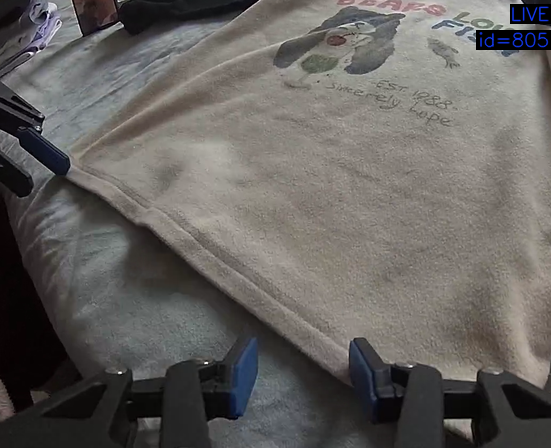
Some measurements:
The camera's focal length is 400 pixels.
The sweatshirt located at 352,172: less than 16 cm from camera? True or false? False.
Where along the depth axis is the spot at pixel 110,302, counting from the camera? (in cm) 22.1 cm.
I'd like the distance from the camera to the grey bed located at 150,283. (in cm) 22.0 cm.
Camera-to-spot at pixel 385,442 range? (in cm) 14.3 cm.
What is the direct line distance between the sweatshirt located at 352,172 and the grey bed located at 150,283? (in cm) 13.3 cm.
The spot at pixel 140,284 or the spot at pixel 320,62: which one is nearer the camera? The spot at pixel 140,284.
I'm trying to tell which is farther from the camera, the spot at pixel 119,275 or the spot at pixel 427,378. The spot at pixel 119,275.
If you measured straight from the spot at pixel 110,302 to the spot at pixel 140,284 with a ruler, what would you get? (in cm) 2.3 cm.
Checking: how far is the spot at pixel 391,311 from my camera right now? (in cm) 17.4 cm.
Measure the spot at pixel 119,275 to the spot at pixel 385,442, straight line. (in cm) 17.7 cm.
